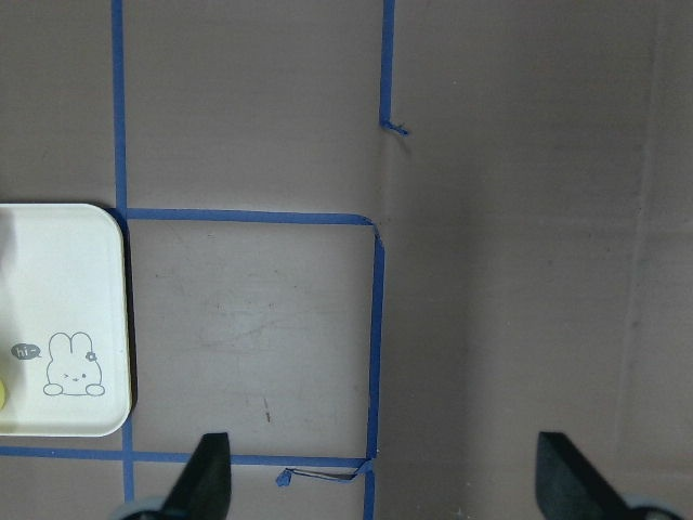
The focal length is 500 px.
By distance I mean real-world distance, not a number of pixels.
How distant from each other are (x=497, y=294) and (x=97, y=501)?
0.445 metres

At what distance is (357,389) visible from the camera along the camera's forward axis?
0.485 m

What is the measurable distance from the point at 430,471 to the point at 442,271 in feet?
0.656

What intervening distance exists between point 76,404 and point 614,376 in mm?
521

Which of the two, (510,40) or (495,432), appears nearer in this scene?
(510,40)

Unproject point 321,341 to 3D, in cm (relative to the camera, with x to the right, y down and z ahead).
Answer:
(-2.7, 7.6, 47.9)

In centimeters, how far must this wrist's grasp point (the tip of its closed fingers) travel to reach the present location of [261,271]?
32.8

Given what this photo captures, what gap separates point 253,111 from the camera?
17.80 inches

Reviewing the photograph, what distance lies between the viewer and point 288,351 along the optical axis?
481 millimetres

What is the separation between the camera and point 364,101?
45.0cm

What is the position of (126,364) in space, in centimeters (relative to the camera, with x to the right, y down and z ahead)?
(-21.2, 9.8, 47.8)

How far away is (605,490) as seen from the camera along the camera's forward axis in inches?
4.45

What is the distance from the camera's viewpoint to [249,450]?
494 mm

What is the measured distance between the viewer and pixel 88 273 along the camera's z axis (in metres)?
0.471

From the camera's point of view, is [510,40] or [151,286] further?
[151,286]

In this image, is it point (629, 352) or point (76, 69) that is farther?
point (629, 352)

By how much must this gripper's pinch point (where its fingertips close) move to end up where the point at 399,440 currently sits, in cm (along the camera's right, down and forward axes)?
(3.6, 11.7, 33.1)

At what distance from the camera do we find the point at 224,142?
1.496ft

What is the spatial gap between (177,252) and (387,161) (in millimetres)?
212

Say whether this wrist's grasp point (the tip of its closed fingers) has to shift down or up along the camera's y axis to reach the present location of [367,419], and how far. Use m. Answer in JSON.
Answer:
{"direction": "down", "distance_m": 0.096}

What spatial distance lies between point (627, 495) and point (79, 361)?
21.81 inches

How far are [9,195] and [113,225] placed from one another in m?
0.104

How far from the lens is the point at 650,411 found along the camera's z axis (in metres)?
0.487

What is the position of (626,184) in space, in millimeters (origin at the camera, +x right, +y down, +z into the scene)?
(253, -71, 459)

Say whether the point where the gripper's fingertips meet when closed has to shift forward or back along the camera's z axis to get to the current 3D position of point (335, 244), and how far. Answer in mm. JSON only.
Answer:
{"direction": "forward", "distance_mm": 307}
